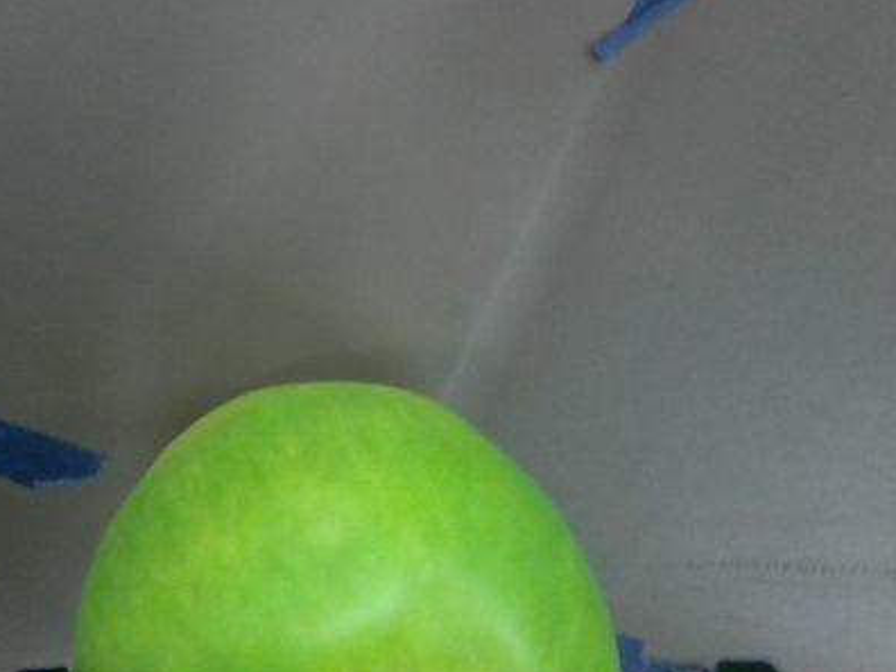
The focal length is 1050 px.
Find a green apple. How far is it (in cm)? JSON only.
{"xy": [347, 643], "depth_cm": 13.4}
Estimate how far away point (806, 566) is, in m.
0.204
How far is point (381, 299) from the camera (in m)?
0.181
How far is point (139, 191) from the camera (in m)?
0.171
